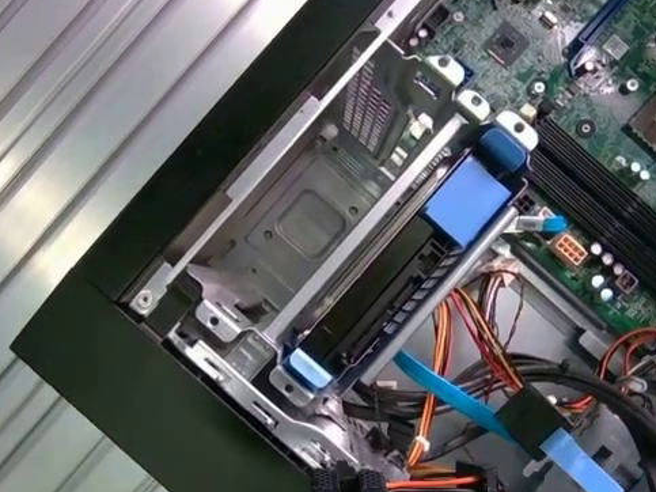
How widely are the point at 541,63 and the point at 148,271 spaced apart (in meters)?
0.284

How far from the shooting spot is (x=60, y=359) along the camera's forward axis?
0.176 metres

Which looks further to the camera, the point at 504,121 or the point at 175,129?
the point at 175,129

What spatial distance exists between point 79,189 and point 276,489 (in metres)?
0.262

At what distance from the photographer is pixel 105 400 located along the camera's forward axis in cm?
17.5

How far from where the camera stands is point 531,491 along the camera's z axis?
297 mm

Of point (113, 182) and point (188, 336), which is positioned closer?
point (188, 336)

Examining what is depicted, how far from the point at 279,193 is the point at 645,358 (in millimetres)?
249

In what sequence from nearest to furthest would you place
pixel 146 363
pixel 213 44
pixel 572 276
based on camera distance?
pixel 146 363, pixel 572 276, pixel 213 44

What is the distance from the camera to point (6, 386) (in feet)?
1.138

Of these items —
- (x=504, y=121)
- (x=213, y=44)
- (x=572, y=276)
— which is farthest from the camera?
(x=213, y=44)

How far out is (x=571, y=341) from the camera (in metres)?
0.345

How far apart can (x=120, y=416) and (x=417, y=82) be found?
165mm

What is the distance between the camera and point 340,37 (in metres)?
0.185

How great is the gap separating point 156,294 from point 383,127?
15.4 cm

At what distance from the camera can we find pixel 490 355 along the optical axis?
280 millimetres

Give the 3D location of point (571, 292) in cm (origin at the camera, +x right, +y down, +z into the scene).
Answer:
(15.5, 3.0, 34.4)

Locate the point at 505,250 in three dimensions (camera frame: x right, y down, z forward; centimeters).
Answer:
(11.4, 0.3, 34.8)

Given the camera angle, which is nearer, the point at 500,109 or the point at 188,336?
the point at 188,336

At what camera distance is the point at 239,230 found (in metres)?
0.349

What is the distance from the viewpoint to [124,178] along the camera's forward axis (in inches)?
14.01

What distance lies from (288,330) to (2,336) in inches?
10.01

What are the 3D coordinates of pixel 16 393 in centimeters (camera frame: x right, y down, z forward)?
(-20.9, 9.9, 34.7)
